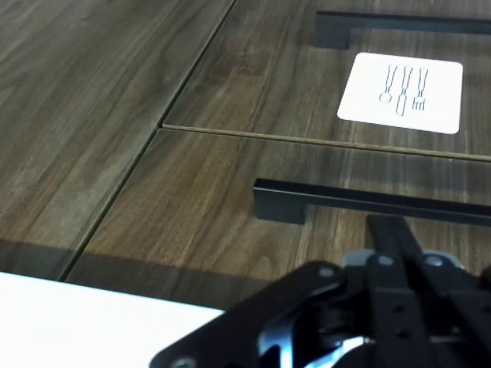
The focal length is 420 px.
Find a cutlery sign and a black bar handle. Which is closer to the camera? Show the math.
Cutlery sign: pixel (403, 94), depth ~ 38.0 cm
Black bar handle: pixel (454, 209), depth ~ 25.8 cm
Compare the depths: 25.8 < 38.0
Closer to the camera: black bar handle
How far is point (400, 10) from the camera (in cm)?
48.1
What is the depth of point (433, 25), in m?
0.40
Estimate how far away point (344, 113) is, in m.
0.37
